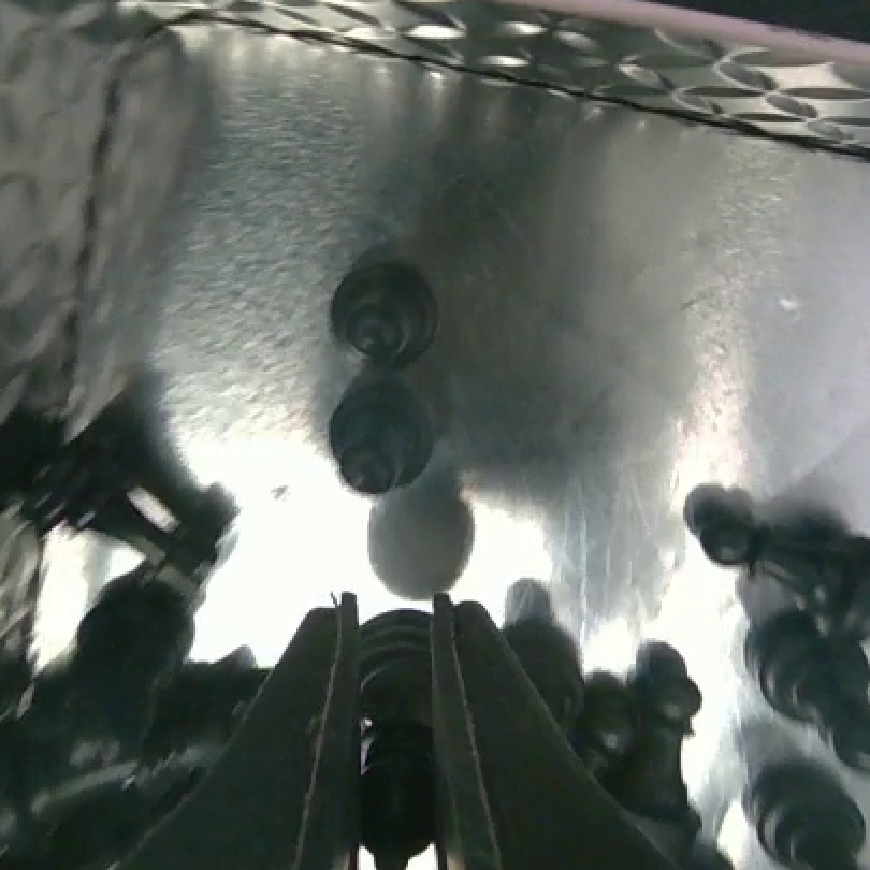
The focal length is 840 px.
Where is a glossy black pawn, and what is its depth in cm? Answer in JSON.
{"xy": [810, 675], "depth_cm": 12.0}
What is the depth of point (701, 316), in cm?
12.2
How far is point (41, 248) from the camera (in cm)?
11.3
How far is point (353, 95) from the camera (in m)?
0.122
